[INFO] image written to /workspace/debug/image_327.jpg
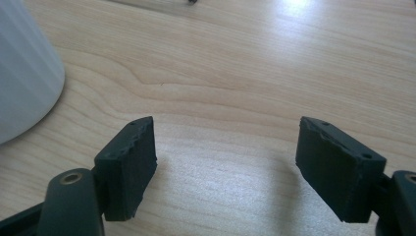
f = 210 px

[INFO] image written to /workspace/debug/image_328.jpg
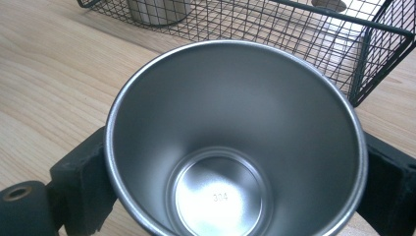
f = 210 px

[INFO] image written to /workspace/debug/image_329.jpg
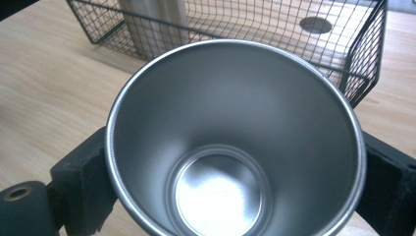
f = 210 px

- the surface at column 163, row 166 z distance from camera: 0.10 metres
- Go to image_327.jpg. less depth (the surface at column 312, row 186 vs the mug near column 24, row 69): The surface at column 312, row 186
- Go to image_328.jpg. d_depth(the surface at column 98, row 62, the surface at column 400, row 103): 0.04 metres
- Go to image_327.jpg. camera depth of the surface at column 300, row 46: 0.16 metres
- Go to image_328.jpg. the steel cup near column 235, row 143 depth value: 0.11 metres
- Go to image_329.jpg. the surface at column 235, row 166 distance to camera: 0.12 metres
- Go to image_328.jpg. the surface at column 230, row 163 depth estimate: 0.12 metres
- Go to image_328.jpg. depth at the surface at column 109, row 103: 0.21 metres
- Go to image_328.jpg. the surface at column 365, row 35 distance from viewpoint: 0.27 metres
